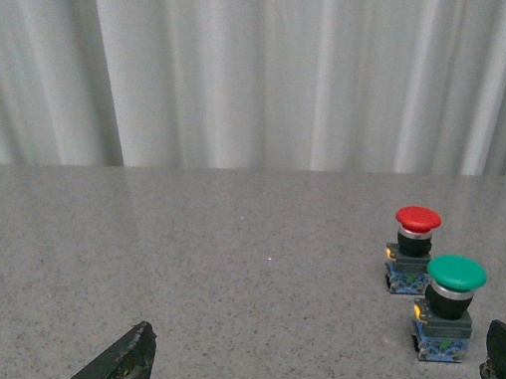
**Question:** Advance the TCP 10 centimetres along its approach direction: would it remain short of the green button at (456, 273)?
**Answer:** yes

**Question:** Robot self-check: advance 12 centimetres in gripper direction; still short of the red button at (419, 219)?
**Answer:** yes

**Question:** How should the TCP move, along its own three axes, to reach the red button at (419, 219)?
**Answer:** In the end effector's own frame, reaching the red button at (419, 219) takes a move of 11.1 centimetres right, 8.0 centimetres down and 22.4 centimetres forward.

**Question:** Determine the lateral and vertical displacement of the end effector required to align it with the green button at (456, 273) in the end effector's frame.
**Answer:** The sideways and vertical offset from the gripper's axis to the green button at (456, 273) is 11.0 centimetres right and 7.9 centimetres down.

